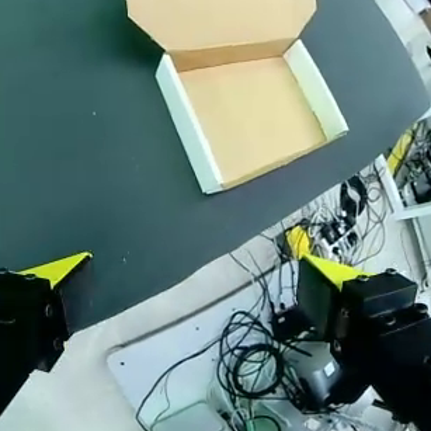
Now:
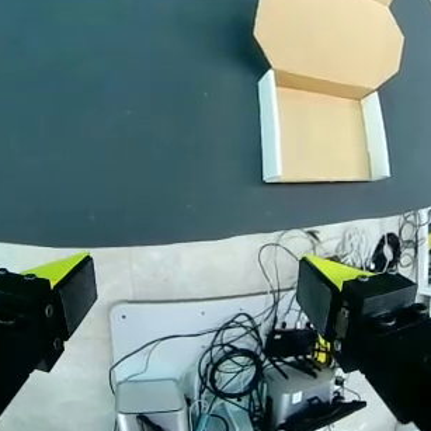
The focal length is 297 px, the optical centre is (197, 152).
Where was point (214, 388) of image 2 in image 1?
[243, 392]
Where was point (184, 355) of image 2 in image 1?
[200, 375]
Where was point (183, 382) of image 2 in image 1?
[211, 400]
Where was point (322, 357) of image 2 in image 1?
hidden
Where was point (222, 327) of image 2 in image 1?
[223, 334]
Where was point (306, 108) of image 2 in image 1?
[224, 86]
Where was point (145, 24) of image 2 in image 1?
[1, 54]
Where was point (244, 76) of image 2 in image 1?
[137, 72]
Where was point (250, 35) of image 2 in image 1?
[127, 20]
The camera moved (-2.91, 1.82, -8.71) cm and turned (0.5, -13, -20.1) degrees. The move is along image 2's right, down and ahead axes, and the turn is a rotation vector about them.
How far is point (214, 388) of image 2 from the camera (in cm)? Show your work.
In image 1: (243, 392)
Lens distortion: too large to triangulate
Depth by eye ≈ 83.5 cm
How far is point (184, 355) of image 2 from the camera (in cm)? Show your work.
In image 1: (200, 375)
Lens distortion: too large to triangulate
Depth by eye ≈ 88.8 cm
